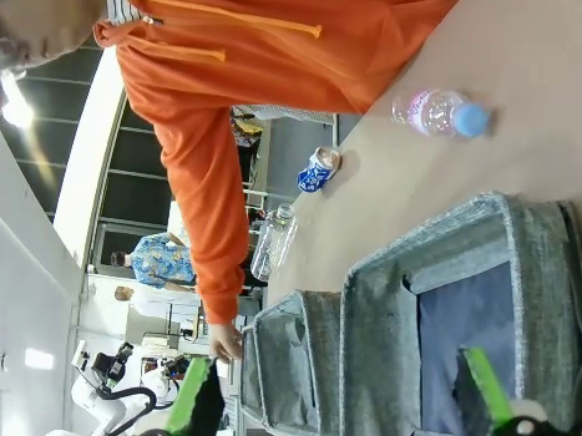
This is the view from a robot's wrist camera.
<question>Tell me if the surface at column 462, row 158 is beyond 0.69 ft from the camera.</question>
<answer>yes</answer>
<question>Which is further into the scene, the surface at column 61, row 117 or the surface at column 439, row 122?</question>
<answer>My answer is the surface at column 61, row 117.</answer>
<question>Tell me how far into the scene the surface at column 91, row 249 sits, measured from the camera.</question>
<answer>I'd estimate 19.3 ft.</answer>
